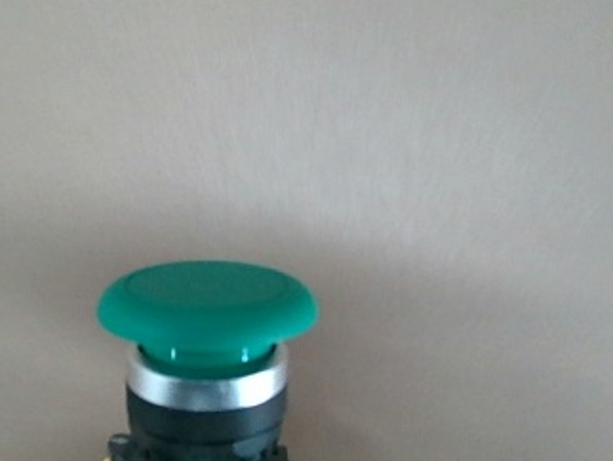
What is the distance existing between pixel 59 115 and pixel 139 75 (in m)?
0.029

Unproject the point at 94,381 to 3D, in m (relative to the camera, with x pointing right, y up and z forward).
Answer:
(-0.070, -0.050, 0.238)

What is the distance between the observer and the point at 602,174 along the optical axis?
23.9 cm

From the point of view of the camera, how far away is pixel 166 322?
0.136 metres

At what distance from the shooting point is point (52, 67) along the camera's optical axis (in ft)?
0.772

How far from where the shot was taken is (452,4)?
23.7cm

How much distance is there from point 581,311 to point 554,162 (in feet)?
0.158

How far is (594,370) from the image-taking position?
9.47 inches

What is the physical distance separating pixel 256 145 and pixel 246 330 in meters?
0.110

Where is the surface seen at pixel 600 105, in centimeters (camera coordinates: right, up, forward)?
(9.2, 3.9, 23.8)

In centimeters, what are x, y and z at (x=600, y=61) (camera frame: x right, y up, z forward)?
(9.2, 5.3, 23.8)

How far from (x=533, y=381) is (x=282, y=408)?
0.124m

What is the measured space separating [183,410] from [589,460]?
0.536 ft

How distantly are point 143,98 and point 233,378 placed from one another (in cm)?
13.1

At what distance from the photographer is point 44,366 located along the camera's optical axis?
0.780 feet

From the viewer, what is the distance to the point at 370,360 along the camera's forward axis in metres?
0.239

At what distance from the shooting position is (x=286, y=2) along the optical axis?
0.774 feet

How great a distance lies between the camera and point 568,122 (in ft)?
0.782
